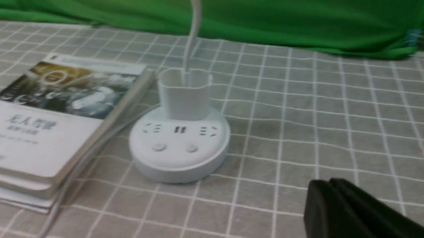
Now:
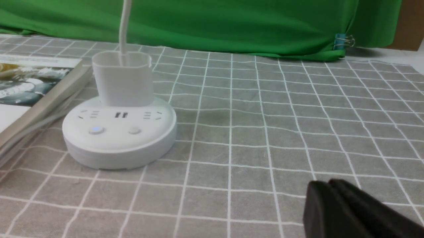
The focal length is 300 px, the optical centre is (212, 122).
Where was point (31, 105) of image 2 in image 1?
[103, 118]
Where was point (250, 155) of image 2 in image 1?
[298, 175]
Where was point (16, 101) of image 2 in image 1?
[90, 113]
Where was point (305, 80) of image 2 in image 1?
[365, 84]
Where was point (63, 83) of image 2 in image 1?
[130, 93]
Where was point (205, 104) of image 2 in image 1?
[257, 112]
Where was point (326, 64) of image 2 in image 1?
[391, 63]
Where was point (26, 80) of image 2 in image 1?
[98, 88]
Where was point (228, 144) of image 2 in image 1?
[277, 161]
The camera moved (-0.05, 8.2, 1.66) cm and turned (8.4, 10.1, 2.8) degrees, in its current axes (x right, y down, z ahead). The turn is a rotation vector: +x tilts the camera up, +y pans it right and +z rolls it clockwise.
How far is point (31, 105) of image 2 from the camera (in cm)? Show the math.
In image 1: (103, 118)
Lens distortion: small
Corrected for the turn = (103, 118) rotated by (-8.4, -10.1, -2.8) degrees = (38, 171)
Parallax in y = 171 − 105 = 66 px
Pixels from centre = 171 − 122 = 49 px
Depth = (focal length × move down − pixels from centre × move ahead) ÷ parallax = (300 × 8.2 − 49 × 1.66) ÷ 66 = (2460 − 81.34) ÷ 66 = 2378.66 ÷ 66 = 36.0 cm
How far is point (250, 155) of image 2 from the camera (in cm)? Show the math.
In image 1: (298, 175)
Lens distortion: small
Corrected for the turn = (298, 175) rotated by (-8.4, -10.1, -2.8) degrees = (248, 216)
Parallax in y = 216 − 155 = 61 px
Pixels from centre = 216 − 122 = 94 px
Depth = (focal length × move down − pixels from centre × move ahead) ÷ parallax = (300 × 8.2 − 94 × 1.66) ÷ 61 = (2460 − 156.04) ÷ 61 = 2303.96 ÷ 61 = 37.8 cm
